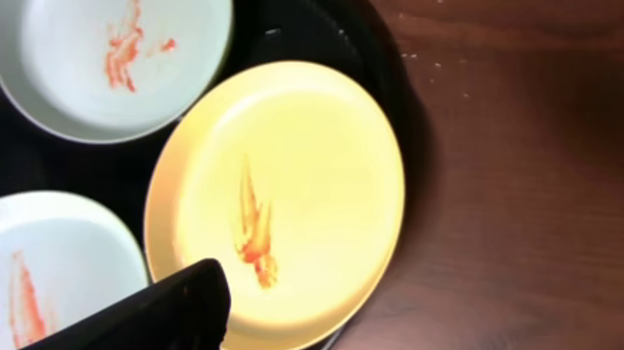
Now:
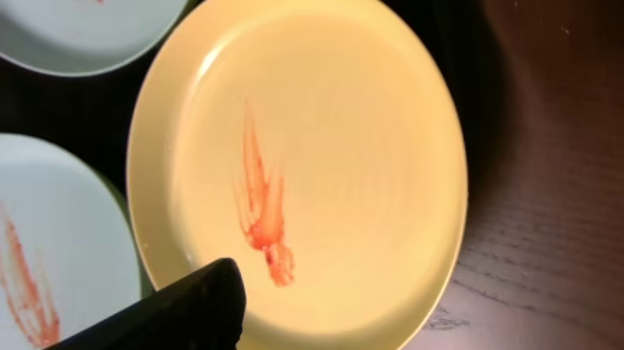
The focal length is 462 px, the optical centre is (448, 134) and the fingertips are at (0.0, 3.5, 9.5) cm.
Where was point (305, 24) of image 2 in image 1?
[294, 96]
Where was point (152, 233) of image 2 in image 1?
[160, 257]
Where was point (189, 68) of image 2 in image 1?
[203, 131]
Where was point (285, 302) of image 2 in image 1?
[269, 300]
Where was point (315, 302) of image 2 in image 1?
[293, 297]
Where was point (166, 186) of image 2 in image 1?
[174, 220]
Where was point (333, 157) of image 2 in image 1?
[310, 187]
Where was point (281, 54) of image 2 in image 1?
[275, 118]
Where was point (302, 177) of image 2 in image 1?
[286, 206]
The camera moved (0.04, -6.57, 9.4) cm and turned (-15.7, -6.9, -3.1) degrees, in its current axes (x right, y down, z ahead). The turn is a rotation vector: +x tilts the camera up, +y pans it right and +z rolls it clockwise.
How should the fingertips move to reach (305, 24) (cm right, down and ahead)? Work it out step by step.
Match in image 1: (294, 96)
Lens distortion: small
Corrected for the turn = (294, 96) rotated by (15.7, 6.9, 3.1) degrees = (352, -42)
Disparity in y = -42 - 24 = -66 px
Pixels from centre = -42 - 134 = -176 px
Depth = (focal length × move down - pixels from centre × move ahead) / disparity = (462 × (-6.57) - (-176) × 9.4) / (-66) = (-3035.34 - (-1654.4)) / (-66) = -1380.94 / (-66) = 20.9 cm
Right of the camera = (x - centre x) × depth / focal length = (305 - 448) × 20.9 / 462 = -6.5 cm
Down from the camera = (y - centre y) × depth / focal length = (24 - 134) × 20.9 / 462 = -5.0 cm
From the fingertips = (right, down, depth) - fingertips = (-6.5, -5.0, 20.9) - (0.0, 3.5, 9.5) = (-6.5, -8.5, 11.4) cm
Is that point where the fingertips would close? no
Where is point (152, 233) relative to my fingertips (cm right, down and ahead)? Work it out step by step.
Match in image 1: (160, 257)
Lens distortion: small
Corrected for the turn = (160, 257) rotated by (15.7, 6.9, 3.1) degrees = (237, 111)
Disparity in y = 111 - 233 = -122 px
Pixels from centre = 111 - 134 = -23 px
Depth = (focal length × move down - pixels from centre × move ahead) / disparity = (462 × (-6.57) - (-23) × 9.4) / (-122) = (-3035.34 - (-216.2)) / (-122) = -2819.14 / (-122) = 23.1 cm
Right of the camera ≈ -15.0 cm
Down from the camera ≈ 5.0 cm
From the fingertips = (right, down, depth) - fingertips = (-15.0, 5.0, 23.1) - (0.0, 3.5, 9.5) = (-15.0, 1.5, 13.6) cm
Is that point where the fingertips would close? no
